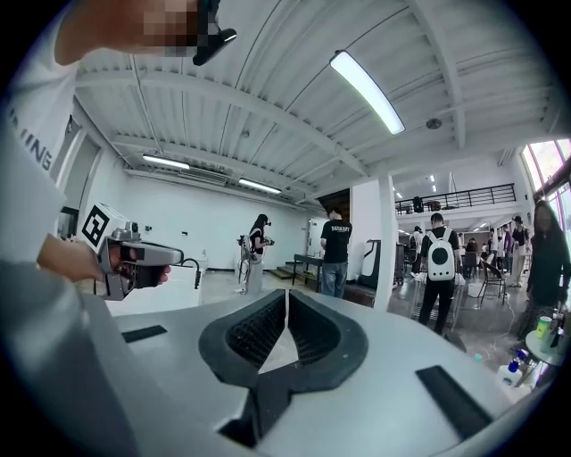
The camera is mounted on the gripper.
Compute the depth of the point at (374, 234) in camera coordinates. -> 9.9 feet
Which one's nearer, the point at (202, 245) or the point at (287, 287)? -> the point at (287, 287)
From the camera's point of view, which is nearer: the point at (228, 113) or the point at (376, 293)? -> the point at (228, 113)
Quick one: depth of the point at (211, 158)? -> 8.4 feet
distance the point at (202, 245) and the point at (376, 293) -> 15.4 feet
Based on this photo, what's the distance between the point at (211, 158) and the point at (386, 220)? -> 12.2 feet
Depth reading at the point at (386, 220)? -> 6.8 feet
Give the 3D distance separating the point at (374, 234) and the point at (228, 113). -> 12.6 feet
